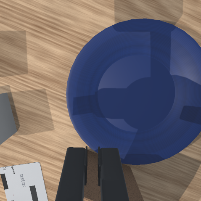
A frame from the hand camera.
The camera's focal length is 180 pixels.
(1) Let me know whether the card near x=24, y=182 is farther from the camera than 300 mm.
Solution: No.
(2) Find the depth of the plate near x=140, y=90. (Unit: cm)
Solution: 21.4 cm.
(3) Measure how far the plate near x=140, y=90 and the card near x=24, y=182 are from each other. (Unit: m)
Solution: 0.189 m.
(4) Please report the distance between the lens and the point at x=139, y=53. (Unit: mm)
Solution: 207 mm.
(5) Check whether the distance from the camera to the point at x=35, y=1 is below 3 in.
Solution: No.
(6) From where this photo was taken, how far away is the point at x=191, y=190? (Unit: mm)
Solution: 242 mm.
